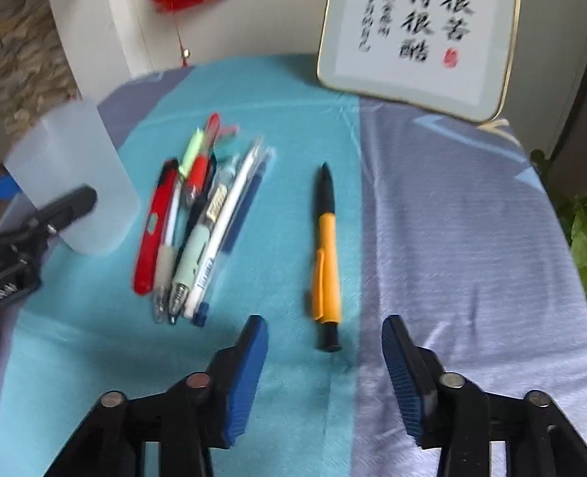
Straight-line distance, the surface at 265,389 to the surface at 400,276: 9 cm.
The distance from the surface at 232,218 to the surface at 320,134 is 11 cm.
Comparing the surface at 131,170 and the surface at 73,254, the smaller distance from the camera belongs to the surface at 73,254.
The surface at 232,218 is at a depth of 19 cm.
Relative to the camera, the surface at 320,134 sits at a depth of 24 cm.
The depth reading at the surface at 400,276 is 15 cm.
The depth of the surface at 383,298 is 15 cm.
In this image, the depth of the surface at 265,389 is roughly 13 cm.
